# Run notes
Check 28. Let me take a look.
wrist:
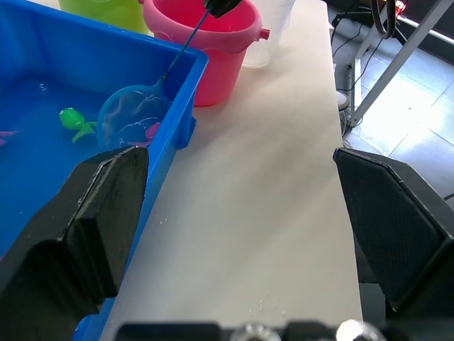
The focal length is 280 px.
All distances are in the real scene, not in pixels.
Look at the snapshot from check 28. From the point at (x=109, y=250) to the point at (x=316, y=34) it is 573 millimeters.
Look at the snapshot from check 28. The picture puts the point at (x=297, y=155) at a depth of 307 millimeters.
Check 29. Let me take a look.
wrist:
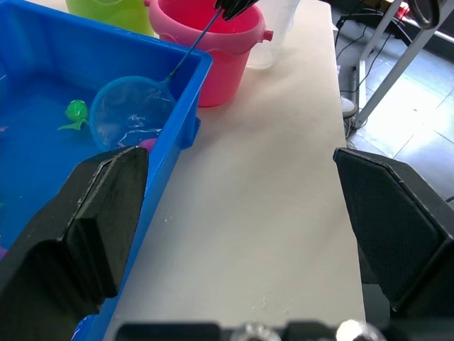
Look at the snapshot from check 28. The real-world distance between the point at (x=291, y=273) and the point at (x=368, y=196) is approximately 160 millimeters.
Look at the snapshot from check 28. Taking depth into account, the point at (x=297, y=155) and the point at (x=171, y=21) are 182 millimeters apart.
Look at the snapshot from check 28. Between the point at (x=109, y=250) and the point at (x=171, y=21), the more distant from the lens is the point at (x=171, y=21).
